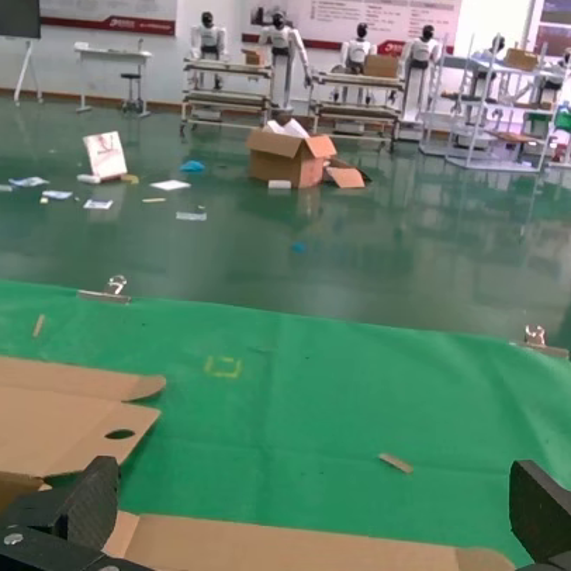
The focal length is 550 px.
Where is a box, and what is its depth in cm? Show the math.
Location: (280, 156)
Opposite edges: (251, 156), (324, 163)
Size in the image = √((324 − 251)² + (163 − 156)²) = 73 px
Real size ≈ 58.5 cm
Depth = focal length × real size ÷ size in the image = 550 × 58.5 ÷ 73 = 440.8 cm
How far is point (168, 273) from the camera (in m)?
2.681
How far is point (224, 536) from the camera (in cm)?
40.6
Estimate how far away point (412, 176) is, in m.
4.756
